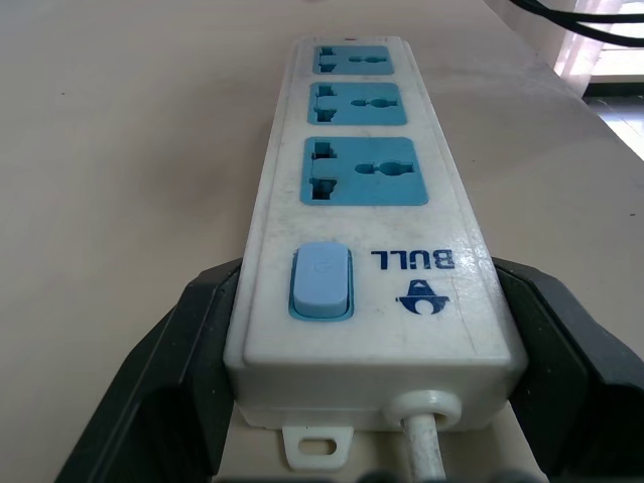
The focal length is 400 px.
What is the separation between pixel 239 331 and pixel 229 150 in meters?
0.123

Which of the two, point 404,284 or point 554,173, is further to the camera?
point 554,173

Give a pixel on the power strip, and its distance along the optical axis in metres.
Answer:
(369,200), 0.105 metres

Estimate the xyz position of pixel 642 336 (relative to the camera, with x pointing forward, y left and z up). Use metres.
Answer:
(0.114, -0.093, -0.028)

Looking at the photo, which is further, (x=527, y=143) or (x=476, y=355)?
(x=527, y=143)

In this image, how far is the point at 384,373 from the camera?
7.4 centimetres

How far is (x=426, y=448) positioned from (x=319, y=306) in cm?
3.4

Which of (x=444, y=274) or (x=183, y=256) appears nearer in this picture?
(x=444, y=274)

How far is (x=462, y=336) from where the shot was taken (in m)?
0.075

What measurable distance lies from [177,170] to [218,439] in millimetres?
126

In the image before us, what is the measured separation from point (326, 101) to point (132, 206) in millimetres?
85

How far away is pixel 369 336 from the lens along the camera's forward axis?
7.6 centimetres

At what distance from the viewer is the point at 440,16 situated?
12.46 inches

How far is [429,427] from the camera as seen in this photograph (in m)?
0.078

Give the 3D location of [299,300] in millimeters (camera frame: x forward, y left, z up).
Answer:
(78, 4, -12)

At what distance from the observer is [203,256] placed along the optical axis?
136 mm

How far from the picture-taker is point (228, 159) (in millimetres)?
176

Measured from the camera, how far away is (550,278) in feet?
0.255
